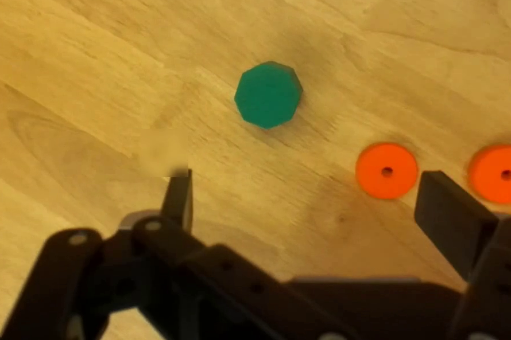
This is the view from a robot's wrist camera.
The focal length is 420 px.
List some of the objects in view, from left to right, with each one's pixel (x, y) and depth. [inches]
1. green octagonal block: [268, 94], 9.7 in
2. orange round object: [383, 170], 10.8 in

